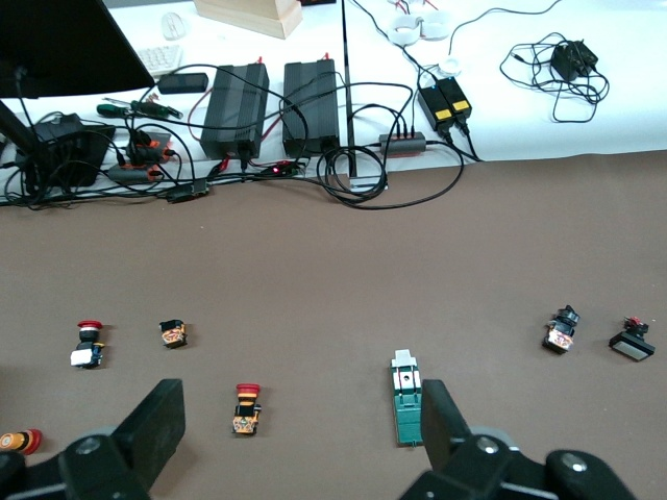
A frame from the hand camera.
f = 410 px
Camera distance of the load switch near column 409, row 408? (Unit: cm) 61.0 cm, roughly.
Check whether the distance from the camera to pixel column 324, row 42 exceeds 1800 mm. Nope.
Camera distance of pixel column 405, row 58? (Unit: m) Around 1.018 m.
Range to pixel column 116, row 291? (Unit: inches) That's 30.6 in.
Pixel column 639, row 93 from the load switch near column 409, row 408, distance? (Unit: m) I'd say 0.884 m.
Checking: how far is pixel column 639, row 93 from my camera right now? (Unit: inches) Estimated at 35.8 in.
